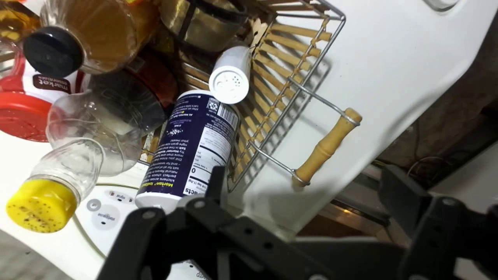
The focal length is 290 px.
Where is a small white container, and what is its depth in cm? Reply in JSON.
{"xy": [228, 79], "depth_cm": 28.6}
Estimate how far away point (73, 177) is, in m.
0.19
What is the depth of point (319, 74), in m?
0.41
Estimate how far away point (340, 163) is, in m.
0.50
